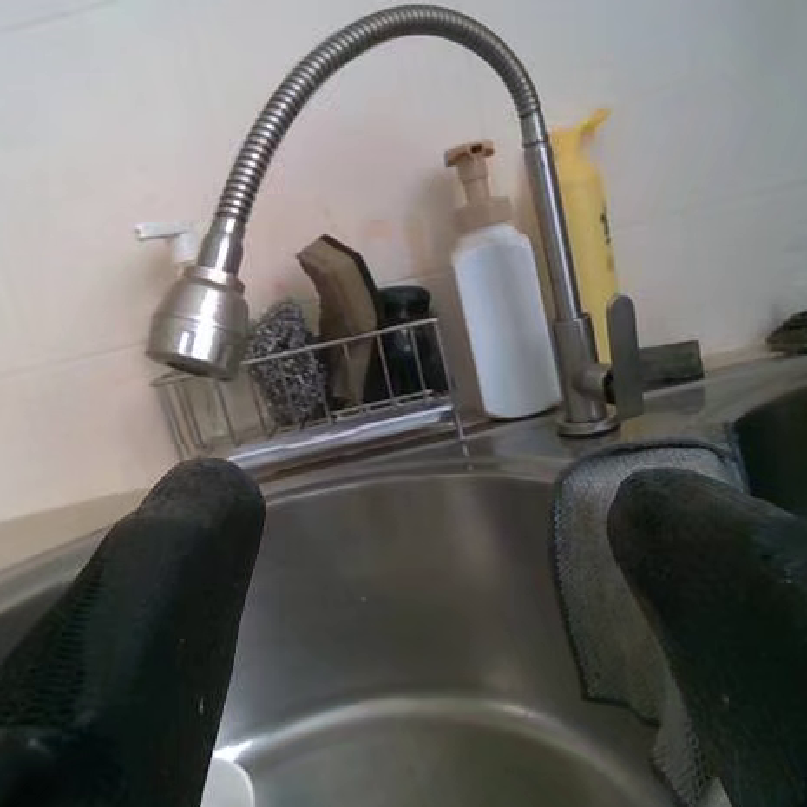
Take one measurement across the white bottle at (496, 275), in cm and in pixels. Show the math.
True span ≈ 18.7 cm
Opposite edges: (470, 143), (524, 415)
Span in the image = √((524 − 470)² + (415 − 143)²) = 277 px
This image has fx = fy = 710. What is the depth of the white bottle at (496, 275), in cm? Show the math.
Depth = focal length × true span / span in the image = 710 × 18.7 / 277 = 47.9 cm
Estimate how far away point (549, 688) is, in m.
0.416
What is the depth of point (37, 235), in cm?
52.5
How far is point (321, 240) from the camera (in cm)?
47.8
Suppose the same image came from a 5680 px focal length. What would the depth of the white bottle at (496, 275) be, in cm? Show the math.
Depth = focal length × true span / span in the image = 5680 × 18.7 / 277 = 383.5 cm
